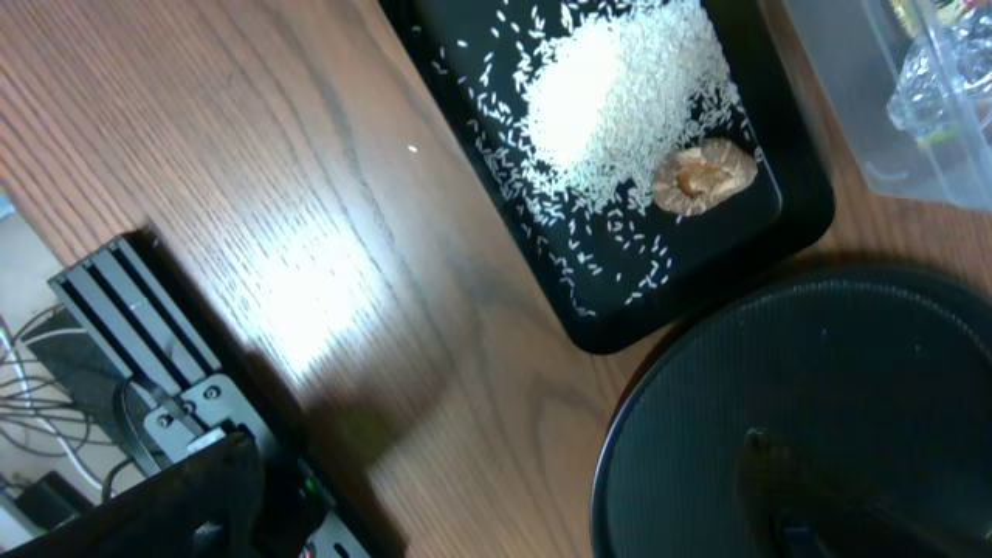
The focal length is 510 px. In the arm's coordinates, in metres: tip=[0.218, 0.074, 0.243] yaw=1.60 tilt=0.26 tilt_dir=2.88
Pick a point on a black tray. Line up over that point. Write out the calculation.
Black tray: pixel (724, 242)
Going straight down, the gripper lands at: (470, 253)
Offset right in the image ≈ 0.176 m
Offset up in the image ≈ 0.007 m
Image right, in the arm's axes = (cos(yaw), sin(yaw)) = (cos(1.60), sin(1.60)) = (-0.029, 1.000)
Image up, in the arm's axes = (-sin(yaw), cos(yaw)) = (-1.000, -0.029)
Move = offset right × image right + offset up × image up = 0.176 × (-0.029, 1.000) + 0.007 × (-1.000, -0.029) = (-0.012, 0.176) m
Goal = tip + move = (0.218, 0.074) + (-0.012, 0.176) = (0.206, 0.250) m
Length of the move = √((-0.012)² + 0.176²) = 0.176 m
Lined up before the move (within 0.02 m)? 0.176 ≥ 0.02, so no
